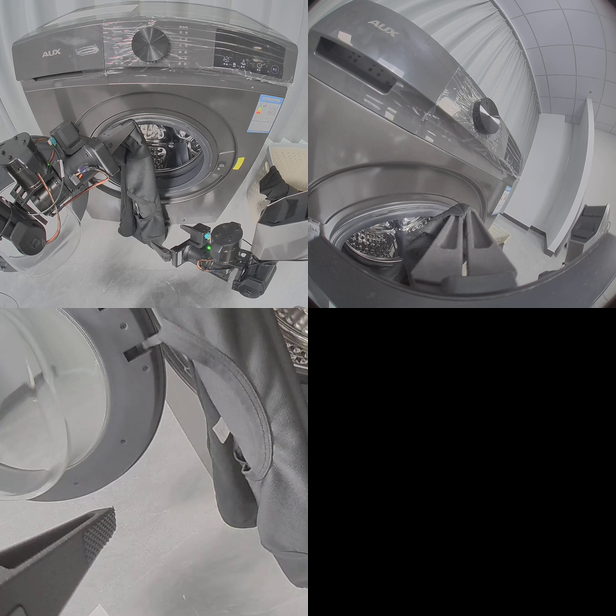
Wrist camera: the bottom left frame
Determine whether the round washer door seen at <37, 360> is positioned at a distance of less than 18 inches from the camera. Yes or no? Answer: yes
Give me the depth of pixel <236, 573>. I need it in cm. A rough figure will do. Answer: 48
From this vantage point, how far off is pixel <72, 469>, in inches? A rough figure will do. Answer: 17
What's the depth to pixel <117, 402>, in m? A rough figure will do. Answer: 0.36
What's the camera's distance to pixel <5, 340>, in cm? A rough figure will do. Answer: 30
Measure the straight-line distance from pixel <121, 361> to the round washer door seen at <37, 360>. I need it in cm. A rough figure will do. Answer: 12
